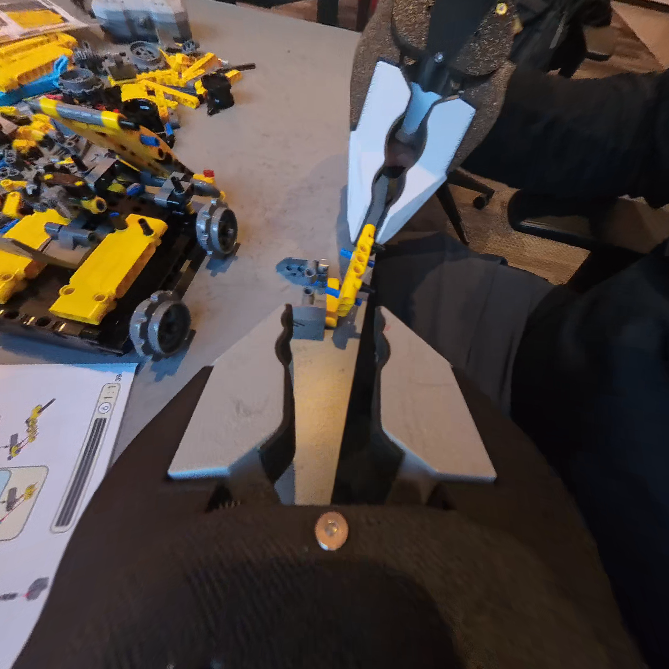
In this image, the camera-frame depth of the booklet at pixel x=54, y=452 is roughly 14.0 cm.
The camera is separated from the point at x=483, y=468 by 6.4 cm.
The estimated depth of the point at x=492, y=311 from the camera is 32.0 cm.
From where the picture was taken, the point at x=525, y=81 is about 25.5 cm away.
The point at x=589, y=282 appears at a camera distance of 40.7 cm.
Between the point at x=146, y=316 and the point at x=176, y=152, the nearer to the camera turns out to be the point at x=146, y=316.
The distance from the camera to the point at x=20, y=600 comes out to 11.1 cm.
